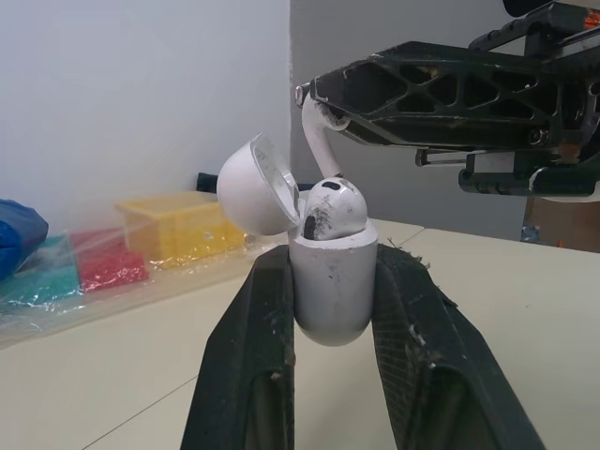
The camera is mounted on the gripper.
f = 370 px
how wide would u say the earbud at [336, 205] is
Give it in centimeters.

1.3

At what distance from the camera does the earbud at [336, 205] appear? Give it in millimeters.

78

